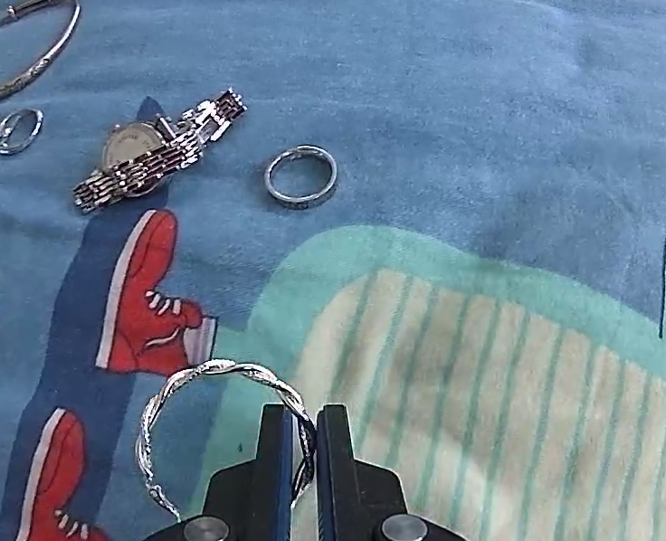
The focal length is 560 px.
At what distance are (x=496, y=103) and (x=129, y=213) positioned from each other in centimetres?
11.9

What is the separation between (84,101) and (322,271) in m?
0.113

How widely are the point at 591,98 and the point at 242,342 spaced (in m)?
0.138

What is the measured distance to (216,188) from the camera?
15.8 centimetres

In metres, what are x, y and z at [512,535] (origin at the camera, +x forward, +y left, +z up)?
(0.112, -0.041, -0.060)

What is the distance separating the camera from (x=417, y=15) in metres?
0.193

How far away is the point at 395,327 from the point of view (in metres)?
0.136

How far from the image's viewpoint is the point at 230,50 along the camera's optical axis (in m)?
0.187

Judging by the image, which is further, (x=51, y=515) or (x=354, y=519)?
(x=51, y=515)

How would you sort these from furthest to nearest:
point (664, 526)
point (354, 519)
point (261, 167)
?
point (261, 167)
point (664, 526)
point (354, 519)

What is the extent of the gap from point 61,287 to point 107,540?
7.2 centimetres

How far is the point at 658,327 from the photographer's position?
0.130 m

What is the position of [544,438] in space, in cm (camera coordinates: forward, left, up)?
(12.2, -5.0, -3.9)

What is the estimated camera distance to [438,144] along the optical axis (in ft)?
0.530

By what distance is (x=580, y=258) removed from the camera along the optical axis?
0.461 feet

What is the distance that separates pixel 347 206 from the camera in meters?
0.153

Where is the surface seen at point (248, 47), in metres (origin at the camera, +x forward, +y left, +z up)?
(0.187, 0.030, 0.080)

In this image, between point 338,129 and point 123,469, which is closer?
point 123,469

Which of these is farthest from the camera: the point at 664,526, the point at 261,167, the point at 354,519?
the point at 261,167

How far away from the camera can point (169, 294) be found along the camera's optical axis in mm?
144

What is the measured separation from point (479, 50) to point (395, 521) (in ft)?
0.529

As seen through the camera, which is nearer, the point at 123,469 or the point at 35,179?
the point at 123,469

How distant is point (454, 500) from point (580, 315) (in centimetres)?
5.7
